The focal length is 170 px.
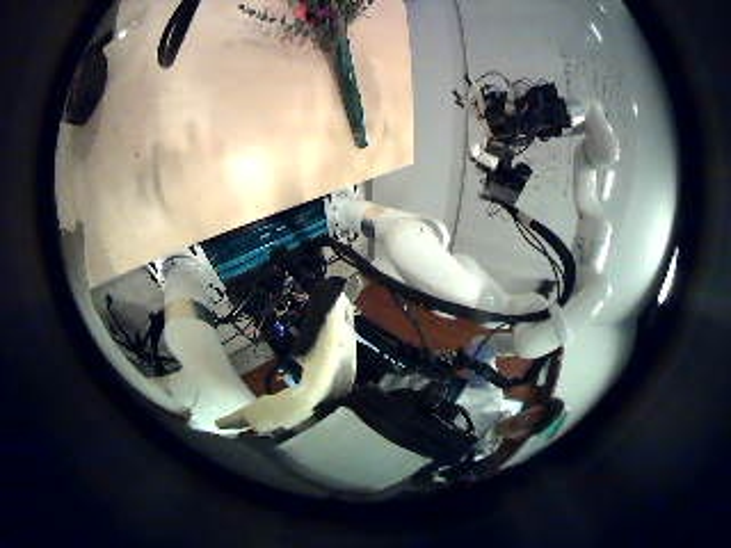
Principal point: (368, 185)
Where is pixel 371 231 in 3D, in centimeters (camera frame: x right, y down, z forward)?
(0.8, 11.6, 42.3)

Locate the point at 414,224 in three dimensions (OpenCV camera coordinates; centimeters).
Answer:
(8.9, 7.6, 31.9)

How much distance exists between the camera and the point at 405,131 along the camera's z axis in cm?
68.3

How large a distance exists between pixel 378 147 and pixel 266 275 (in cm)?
50.5

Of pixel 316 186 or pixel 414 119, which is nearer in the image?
pixel 316 186

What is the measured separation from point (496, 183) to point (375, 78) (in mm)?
457

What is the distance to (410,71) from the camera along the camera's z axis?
0.640 m

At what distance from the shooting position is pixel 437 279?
240 millimetres

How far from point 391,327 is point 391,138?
1.519 metres

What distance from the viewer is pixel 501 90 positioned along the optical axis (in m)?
0.223

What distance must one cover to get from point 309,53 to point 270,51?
0.093 meters

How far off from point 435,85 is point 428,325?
6.095 ft

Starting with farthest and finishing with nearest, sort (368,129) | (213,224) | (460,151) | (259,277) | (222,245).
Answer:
1. (460,151)
2. (368,129)
3. (259,277)
4. (222,245)
5. (213,224)

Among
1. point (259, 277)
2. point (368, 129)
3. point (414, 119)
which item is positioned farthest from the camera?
point (414, 119)

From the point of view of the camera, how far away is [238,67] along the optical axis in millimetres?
220

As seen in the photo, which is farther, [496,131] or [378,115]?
[378,115]

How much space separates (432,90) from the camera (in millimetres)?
1020

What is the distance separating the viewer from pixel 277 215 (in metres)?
0.386

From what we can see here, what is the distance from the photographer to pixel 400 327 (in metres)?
1.192

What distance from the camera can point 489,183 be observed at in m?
0.261

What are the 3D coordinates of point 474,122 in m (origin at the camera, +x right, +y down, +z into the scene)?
(0.646, -0.384, 0.915)

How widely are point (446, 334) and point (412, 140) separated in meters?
1.528

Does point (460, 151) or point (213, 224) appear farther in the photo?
point (460, 151)
